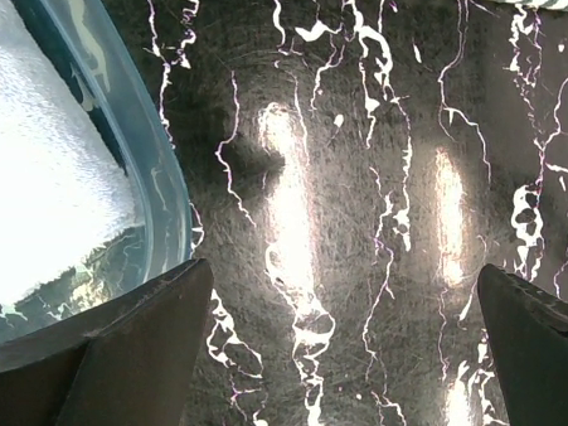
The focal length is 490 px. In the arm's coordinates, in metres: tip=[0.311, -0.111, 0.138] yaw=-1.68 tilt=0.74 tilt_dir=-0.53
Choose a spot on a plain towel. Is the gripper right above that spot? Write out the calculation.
Plain towel: pixel (22, 120)
Going straight down, the gripper lands at: (262, 203)
Offset right in the picture ~ -0.096 m
Offset up in the picture ~ 0.045 m
Picture right, in the arm's axes = (cos(yaw), sin(yaw)) = (cos(-1.68), sin(-1.68)) = (-0.109, -0.994)
Picture up, in the arm's axes = (-sin(yaw), cos(yaw)) = (0.994, -0.109)
Move = offset right * picture right + offset up * picture up = -0.096 * (-0.109, -0.994) + 0.045 * (0.994, -0.109) = (0.055, 0.091) m
Target = tip + move = (0.311, -0.111) + (0.055, 0.091) = (0.366, -0.020) m
Length of the move = sqrt(0.055**2 + 0.091**2) = 0.106 m
Lined up (within 0.02 m)? 0.106 >= 0.02, so no
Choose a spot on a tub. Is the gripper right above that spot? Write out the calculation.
Tub: pixel (135, 145)
Going straight down, the gripper lands at: (262, 203)
Offset right in the picture ~ -0.058 m
Offset up in the picture ~ 0.036 m
Picture right, in the arm's axes = (cos(yaw), sin(yaw)) = (cos(-1.68), sin(-1.68)) = (-0.109, -0.994)
Picture up, in the arm's axes = (-sin(yaw), cos(yaw)) = (0.994, -0.109)
Move = offset right * picture right + offset up * picture up = -0.058 * (-0.109, -0.994) + 0.036 * (0.994, -0.109) = (0.042, 0.054) m
Target = tip + move = (0.311, -0.111) + (0.042, 0.054) = (0.353, -0.057) m
Length of the move = sqrt(0.042**2 + 0.054**2) = 0.068 m
Lined up (within 0.02 m)? 0.068 >= 0.02, so no
